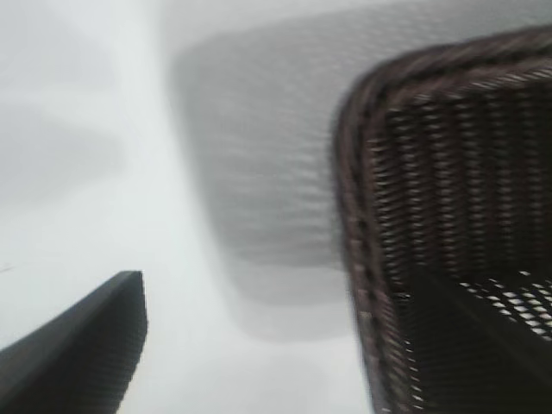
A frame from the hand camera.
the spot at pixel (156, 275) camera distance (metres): 0.302
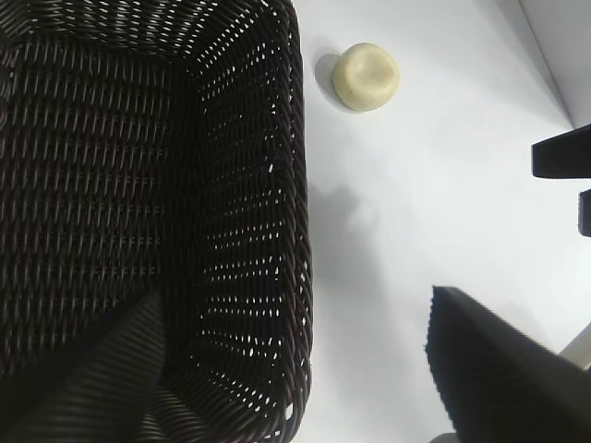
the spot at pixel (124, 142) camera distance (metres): 0.376
